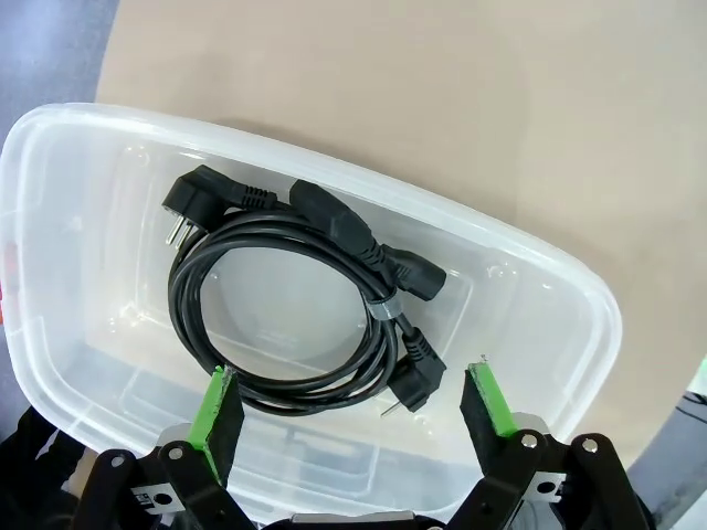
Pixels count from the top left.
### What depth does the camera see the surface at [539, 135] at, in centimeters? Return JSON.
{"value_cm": 23.7}

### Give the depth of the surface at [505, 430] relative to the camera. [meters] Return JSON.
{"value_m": 0.100}

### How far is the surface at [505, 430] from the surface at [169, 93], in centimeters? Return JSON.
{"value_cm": 28.1}

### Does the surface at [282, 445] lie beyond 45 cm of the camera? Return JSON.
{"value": false}

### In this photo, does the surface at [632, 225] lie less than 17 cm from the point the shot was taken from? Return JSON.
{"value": false}

